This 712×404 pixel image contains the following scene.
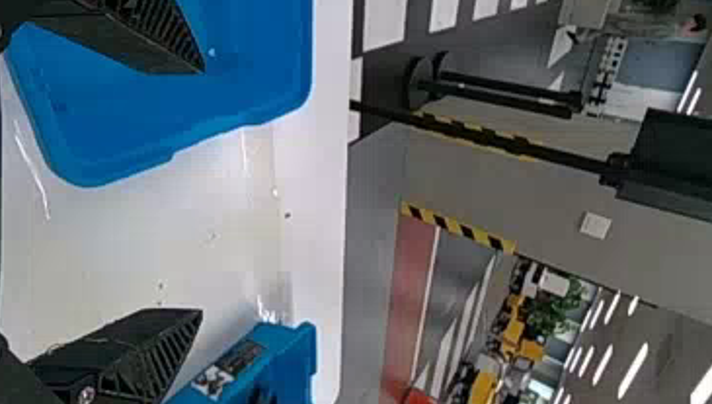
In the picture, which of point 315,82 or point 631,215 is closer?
point 315,82

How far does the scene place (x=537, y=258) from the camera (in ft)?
8.129

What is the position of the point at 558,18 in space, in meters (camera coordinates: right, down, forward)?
(2.732, -2.477, 5.596)

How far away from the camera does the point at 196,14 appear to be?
36.5cm

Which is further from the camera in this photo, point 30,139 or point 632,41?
point 632,41

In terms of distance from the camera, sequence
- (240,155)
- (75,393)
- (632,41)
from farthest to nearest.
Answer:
(632,41), (240,155), (75,393)

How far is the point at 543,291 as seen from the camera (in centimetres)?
948.1

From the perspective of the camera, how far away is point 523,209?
2420 millimetres

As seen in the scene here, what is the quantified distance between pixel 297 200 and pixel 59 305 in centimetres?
30.0

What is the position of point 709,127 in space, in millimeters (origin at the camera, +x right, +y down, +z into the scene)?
(1110, -234, 1311)

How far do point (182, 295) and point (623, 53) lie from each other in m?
10.206

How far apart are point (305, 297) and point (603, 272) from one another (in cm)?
216.4

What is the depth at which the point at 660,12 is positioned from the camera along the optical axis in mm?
7638

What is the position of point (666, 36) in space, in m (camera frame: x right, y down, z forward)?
(5.761, -3.088, 7.703)

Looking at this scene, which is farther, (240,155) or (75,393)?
(240,155)

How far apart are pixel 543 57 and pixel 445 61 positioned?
3456 millimetres

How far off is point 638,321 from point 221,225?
7.338 metres

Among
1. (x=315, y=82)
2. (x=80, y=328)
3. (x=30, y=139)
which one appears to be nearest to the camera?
(x=30, y=139)

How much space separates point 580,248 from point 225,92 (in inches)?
94.46

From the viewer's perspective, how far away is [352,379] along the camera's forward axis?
10.552ft

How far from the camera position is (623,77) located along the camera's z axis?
8.593 metres

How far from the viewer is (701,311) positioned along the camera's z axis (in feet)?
6.929

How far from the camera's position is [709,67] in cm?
724.0
